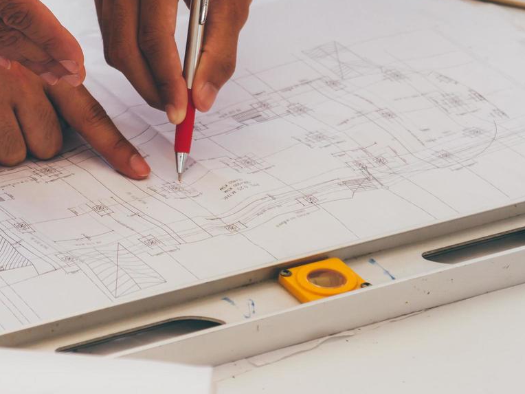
Input: How far is the red pen grip at (185, 128) to the pen at (194, 49)?
Output: approximately 48 millimetres
Input: depth of the pen at (194, 49)
Output: approximately 693 millimetres
Input: Let me check the distance from the spot at pixel (313, 183) to the spot at pixel (238, 254).
Output: approximately 68 millimetres
Input: Distance from the spot at pixel (124, 283) to the spot at pixel (273, 119)?
Output: approximately 165 millimetres
Input: Is distance camera to the red pen grip at (185, 128) smaller than 400 millimetres? Answer yes or no.
Output: no
Input: whether the spot at pixel (273, 119) is farther from the viewer than the spot at pixel (124, 283)
Answer yes or no.
Output: yes
Input: How far does the camera sit from the spot at pixel (238, 254)?
Output: approximately 604 millimetres
Input: What is the depth value of the spot at pixel (313, 183)?
Output: approximately 647 millimetres
